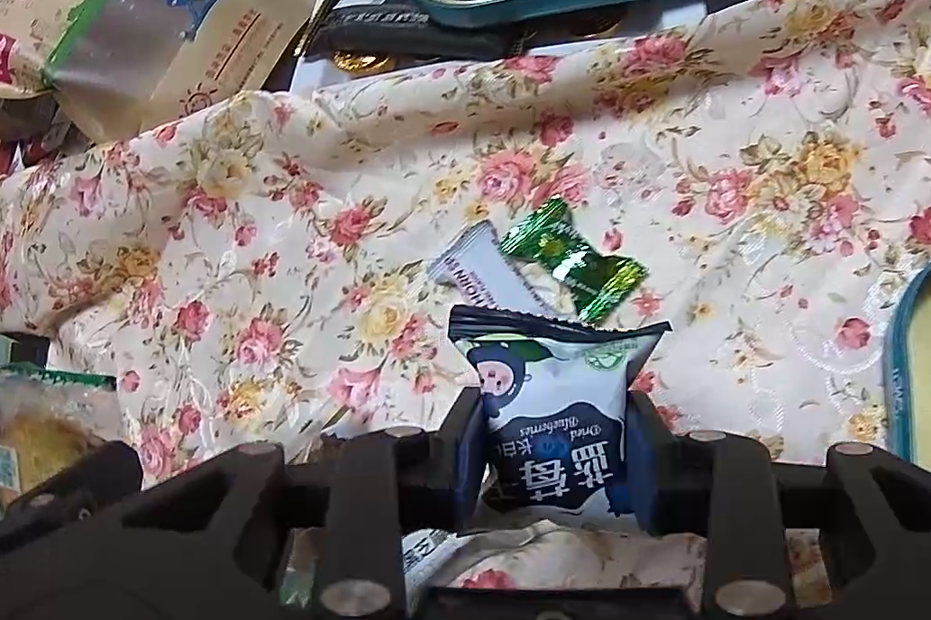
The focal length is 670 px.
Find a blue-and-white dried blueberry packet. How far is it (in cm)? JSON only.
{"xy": [552, 380], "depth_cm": 13.2}
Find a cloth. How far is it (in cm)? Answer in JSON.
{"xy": [783, 156], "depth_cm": 27.8}
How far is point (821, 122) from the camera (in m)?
0.280
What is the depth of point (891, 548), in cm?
6.0
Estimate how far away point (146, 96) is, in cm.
31.1
